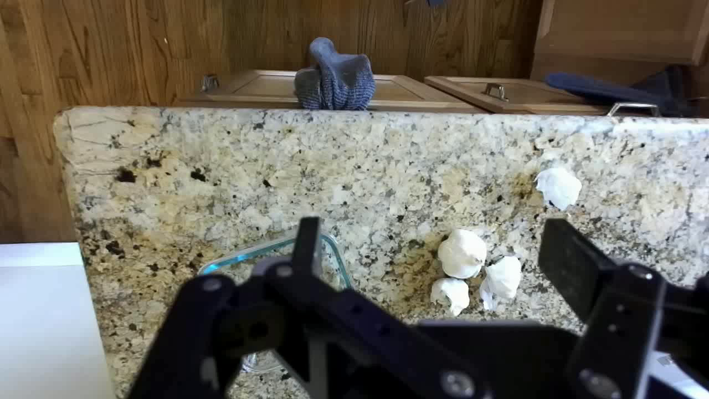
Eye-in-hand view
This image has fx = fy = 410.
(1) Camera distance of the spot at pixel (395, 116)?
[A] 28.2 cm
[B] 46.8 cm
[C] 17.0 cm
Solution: B
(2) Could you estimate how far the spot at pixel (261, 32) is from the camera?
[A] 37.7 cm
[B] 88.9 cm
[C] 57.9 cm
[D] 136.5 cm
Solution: D
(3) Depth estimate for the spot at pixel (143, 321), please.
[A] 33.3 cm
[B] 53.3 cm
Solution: B
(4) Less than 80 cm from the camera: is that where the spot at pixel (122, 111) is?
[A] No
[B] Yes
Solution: B
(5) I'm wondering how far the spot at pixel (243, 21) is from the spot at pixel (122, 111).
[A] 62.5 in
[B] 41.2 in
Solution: B
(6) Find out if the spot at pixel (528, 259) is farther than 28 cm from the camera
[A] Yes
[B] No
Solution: A
